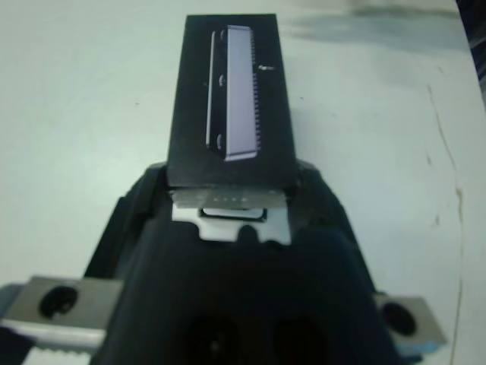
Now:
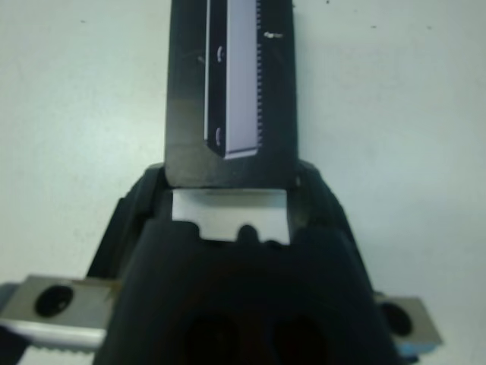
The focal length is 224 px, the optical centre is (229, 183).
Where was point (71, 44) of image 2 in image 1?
[129, 124]
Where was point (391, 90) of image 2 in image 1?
[346, 161]
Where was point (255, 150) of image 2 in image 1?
moved
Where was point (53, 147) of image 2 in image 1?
[110, 192]
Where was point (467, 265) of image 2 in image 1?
[414, 292]
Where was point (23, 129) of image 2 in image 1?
[90, 179]
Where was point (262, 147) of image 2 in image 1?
moved
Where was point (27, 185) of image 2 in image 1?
[88, 218]
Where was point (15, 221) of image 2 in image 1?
[75, 244]
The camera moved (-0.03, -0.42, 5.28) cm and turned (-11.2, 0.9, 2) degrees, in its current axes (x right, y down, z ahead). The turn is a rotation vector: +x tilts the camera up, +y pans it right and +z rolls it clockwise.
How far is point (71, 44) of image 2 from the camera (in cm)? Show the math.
Same point in image 1: (129, 124)
Lens distortion: small
Corrected for the turn = (129, 124) rotated by (11.2, -0.9, -2) degrees = (114, 77)
Shift in x = 114 − 71 = 43 px
Pixels from centre = 114 − 229 = -115 px
Depth = (focal length × move right − pixels from centre × move ahead) / shift = (224 × (-0.03) − (-115) × 5.28) / 43 = (-6.72 − (-607.2)) / 43 = 600.48 / 43 = 14.0 cm
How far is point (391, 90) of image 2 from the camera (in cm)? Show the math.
Same point in image 1: (346, 161)
Lens distortion: small
Corrected for the turn = (346, 161) rotated by (11.2, -0.9, -2) degrees = (345, 111)
Shift in x = 345 − 391 = -46 px
Pixels from centre = 345 − 229 = 116 px
Depth = (focal length × move right − pixels from centre × move ahead) / shift = (224 × (-0.03) − 116 × 5.28) / (-46) = (-6.72 − 612.48) / (-46) = -619.2 / (-46) = 13.5 cm
